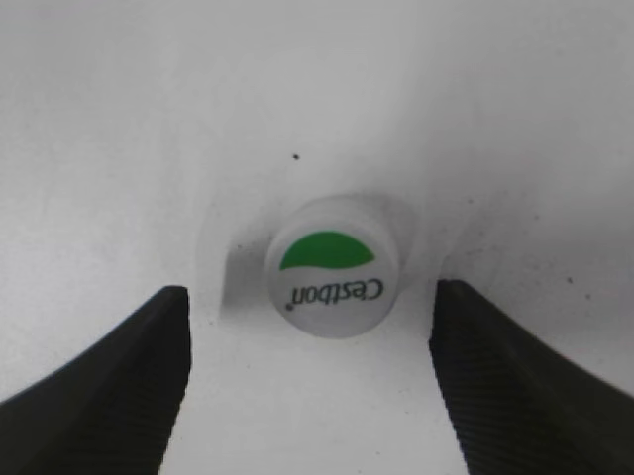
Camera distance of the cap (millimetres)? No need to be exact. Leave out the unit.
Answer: 110
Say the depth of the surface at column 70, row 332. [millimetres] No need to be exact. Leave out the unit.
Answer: 139
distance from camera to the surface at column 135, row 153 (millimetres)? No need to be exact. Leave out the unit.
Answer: 118
